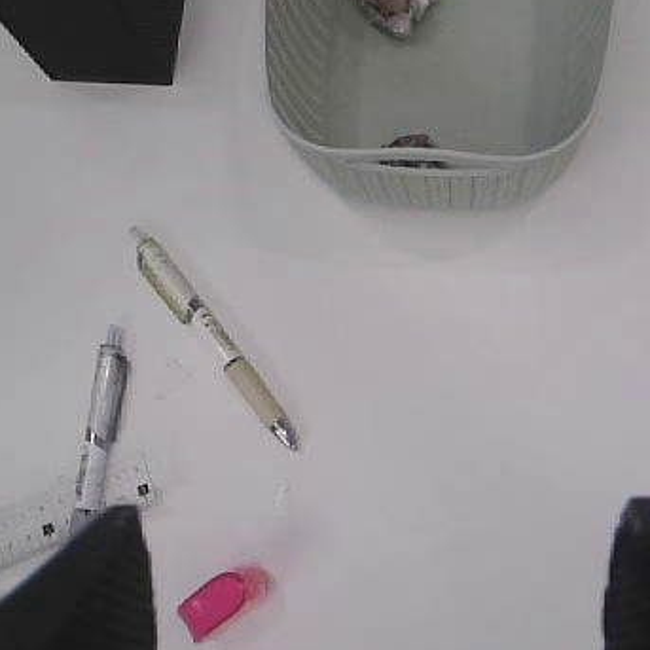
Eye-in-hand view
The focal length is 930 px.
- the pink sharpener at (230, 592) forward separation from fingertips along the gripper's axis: 0.233 metres
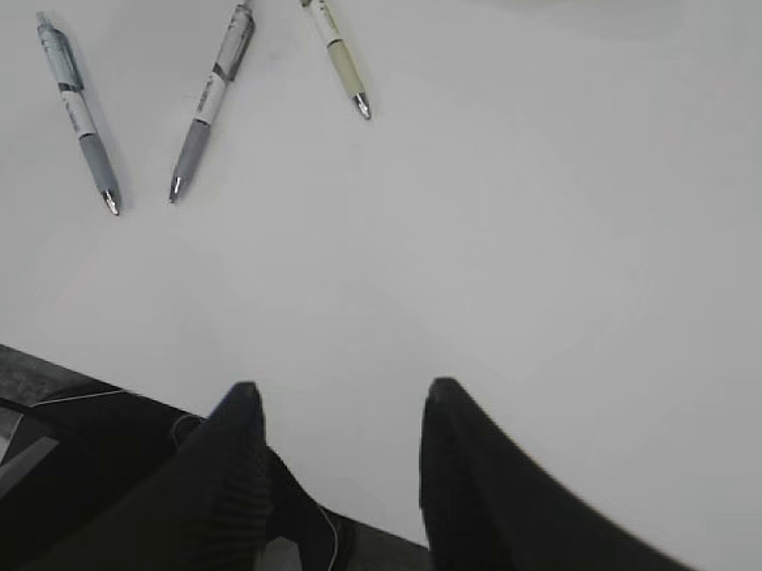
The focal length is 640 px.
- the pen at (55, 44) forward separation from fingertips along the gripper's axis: 0.348 metres
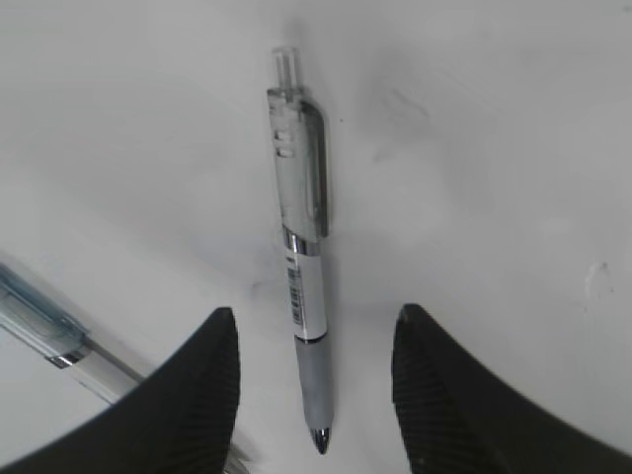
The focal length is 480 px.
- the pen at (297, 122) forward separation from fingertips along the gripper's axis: 0.039 metres
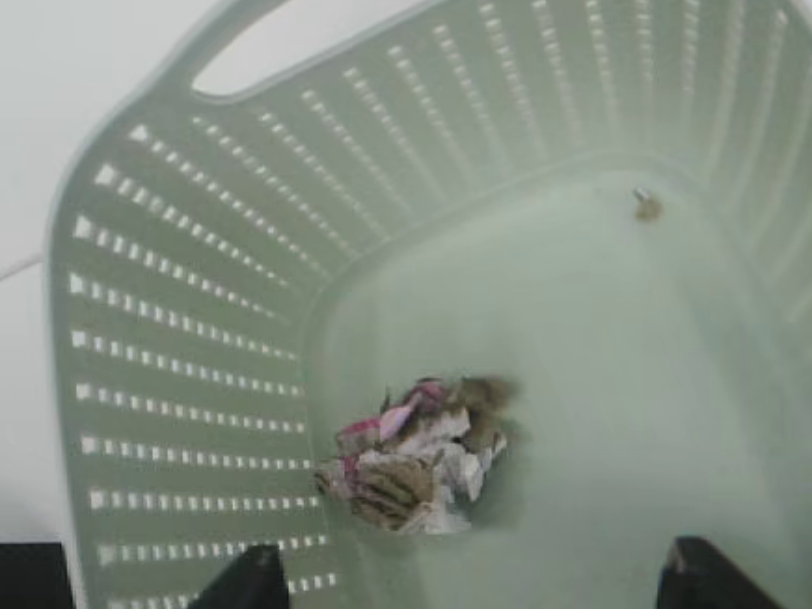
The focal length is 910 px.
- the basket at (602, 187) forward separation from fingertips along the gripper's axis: 0.146 metres
